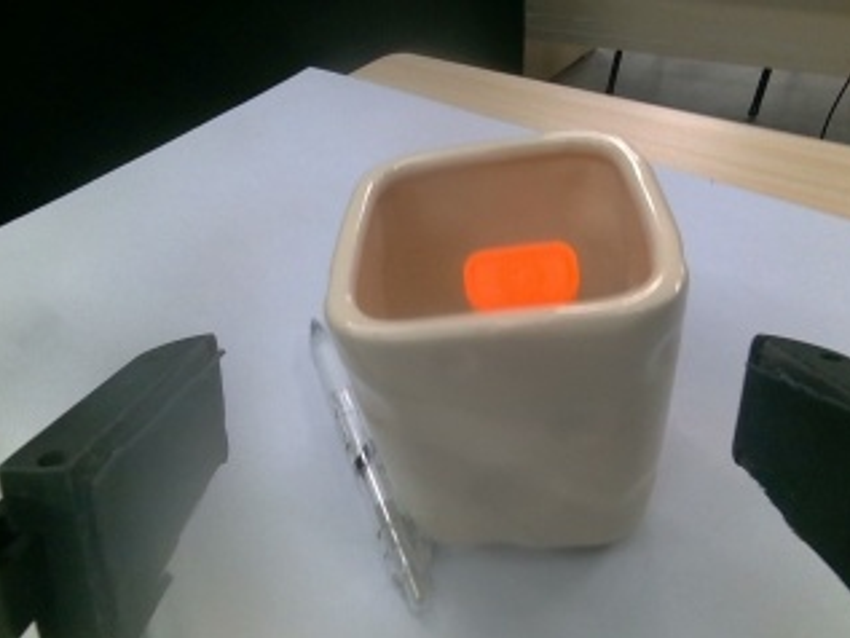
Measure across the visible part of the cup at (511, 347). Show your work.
Real size ≈ 12.5 cm
Endpoints: (454, 150), (568, 544)
Size in the image = √((568 − 454)² + (544 − 150)²) = 410 px
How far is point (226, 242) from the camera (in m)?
0.363
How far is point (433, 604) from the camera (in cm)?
18.7
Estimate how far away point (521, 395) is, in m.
0.131
